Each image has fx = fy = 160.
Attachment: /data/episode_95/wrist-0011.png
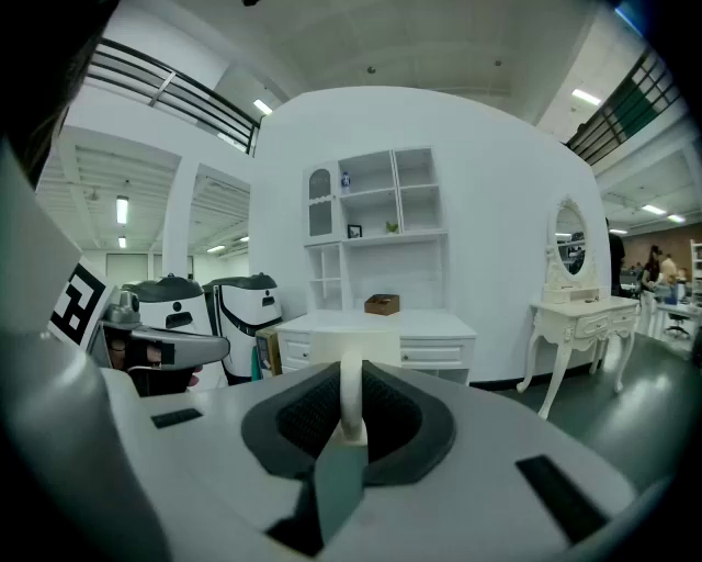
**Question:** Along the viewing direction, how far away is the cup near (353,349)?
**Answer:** approximately 11.9 centimetres

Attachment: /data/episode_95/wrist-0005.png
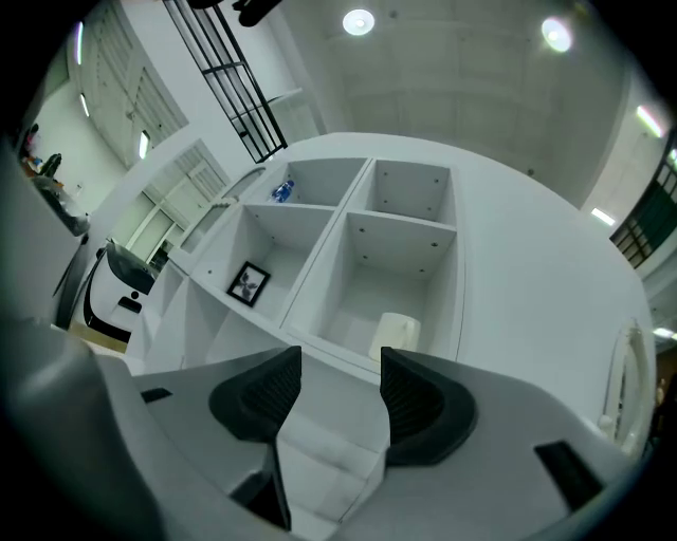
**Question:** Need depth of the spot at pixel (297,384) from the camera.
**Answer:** approximately 8.5 centimetres

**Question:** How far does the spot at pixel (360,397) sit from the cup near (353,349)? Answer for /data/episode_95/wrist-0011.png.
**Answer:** approximately 3.5 centimetres

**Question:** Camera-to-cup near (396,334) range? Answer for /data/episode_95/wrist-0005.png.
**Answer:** approximately 25.7 centimetres

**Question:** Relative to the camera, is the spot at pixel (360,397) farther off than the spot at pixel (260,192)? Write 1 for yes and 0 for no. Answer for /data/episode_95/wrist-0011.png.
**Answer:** 0

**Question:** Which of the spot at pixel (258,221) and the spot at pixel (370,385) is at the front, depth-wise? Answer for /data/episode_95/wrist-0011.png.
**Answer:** the spot at pixel (370,385)

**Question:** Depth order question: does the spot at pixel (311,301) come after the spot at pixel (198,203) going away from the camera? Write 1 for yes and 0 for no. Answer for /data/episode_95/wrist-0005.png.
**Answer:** 0

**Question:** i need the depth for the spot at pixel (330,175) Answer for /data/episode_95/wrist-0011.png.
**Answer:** approximately 110.1 centimetres

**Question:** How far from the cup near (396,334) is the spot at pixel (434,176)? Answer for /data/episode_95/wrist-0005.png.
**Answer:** approximately 53.7 centimetres

